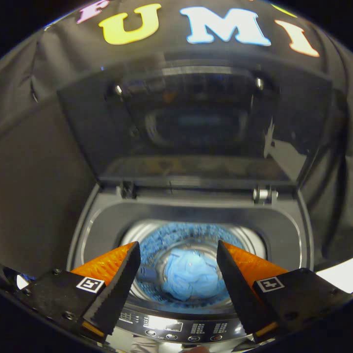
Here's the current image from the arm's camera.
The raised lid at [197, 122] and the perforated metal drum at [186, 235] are 22.0cm apart.
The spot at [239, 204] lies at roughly 23.1cm from the camera.
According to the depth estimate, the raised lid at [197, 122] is 18.5cm from the camera.
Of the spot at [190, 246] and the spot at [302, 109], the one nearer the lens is the spot at [302, 109].
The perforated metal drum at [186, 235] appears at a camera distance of 27.9cm.
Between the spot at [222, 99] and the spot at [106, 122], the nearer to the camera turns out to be the spot at [222, 99].
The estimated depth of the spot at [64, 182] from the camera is 24.6cm.
